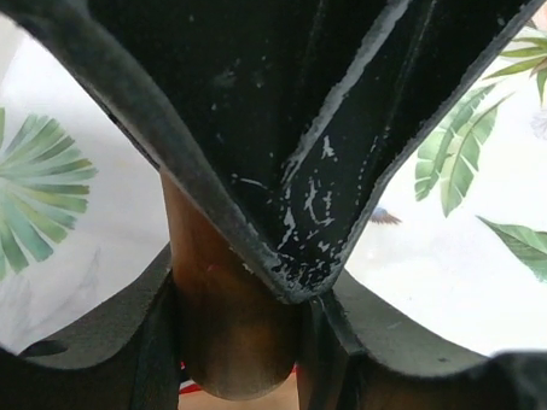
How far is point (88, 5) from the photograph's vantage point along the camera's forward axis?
0.039 metres

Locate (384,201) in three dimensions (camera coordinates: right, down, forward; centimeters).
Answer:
(5.0, -0.2, 23.8)

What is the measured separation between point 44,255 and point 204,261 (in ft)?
0.421

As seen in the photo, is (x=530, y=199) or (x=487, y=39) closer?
(x=487, y=39)

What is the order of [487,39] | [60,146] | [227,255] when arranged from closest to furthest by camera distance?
1. [487,39]
2. [227,255]
3. [60,146]

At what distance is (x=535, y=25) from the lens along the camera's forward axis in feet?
0.950

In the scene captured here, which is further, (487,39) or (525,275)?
(525,275)

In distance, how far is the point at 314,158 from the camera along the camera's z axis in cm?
7.6

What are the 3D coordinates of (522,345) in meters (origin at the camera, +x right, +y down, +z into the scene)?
(0.105, 0.059, 0.228)

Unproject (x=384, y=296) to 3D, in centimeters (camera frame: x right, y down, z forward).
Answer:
(4.7, 3.8, 22.5)

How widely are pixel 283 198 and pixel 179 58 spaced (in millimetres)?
30

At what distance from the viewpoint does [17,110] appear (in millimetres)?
217

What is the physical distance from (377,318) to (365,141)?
0.101ft

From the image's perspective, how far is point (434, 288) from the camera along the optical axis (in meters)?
0.231

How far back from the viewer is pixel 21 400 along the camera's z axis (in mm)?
39

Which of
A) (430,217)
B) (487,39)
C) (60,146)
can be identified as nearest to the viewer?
(487,39)

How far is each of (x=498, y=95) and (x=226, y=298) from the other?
0.219 m

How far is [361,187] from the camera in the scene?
8.8cm

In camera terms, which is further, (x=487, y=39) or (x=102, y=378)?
(x=487, y=39)

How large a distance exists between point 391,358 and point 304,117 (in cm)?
3.3

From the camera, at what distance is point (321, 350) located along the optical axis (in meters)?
0.102

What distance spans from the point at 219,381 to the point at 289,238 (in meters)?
0.052

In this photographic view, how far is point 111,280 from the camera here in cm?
20.5
